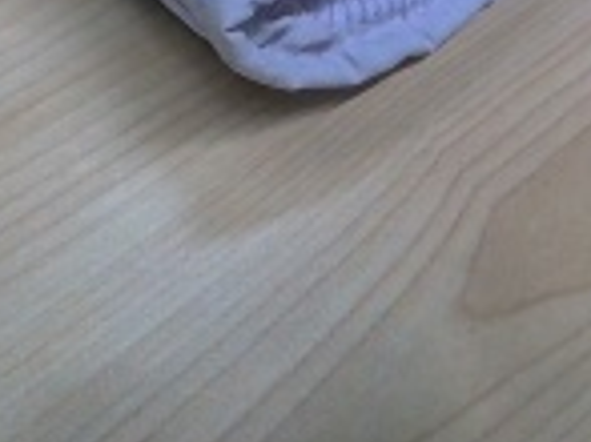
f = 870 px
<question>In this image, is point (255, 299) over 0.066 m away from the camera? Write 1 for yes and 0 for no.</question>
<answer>1</answer>
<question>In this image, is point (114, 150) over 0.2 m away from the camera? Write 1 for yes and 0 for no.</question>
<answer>0</answer>
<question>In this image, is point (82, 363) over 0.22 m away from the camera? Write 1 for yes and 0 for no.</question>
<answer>0</answer>
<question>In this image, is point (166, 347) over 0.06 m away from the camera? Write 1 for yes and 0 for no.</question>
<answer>1</answer>
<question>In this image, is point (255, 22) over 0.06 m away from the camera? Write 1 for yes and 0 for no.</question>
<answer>1</answer>
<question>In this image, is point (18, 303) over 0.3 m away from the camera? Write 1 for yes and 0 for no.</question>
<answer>0</answer>
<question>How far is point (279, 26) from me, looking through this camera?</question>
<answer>0.158 m.</answer>
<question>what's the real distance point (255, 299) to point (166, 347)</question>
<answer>0.016 m.</answer>
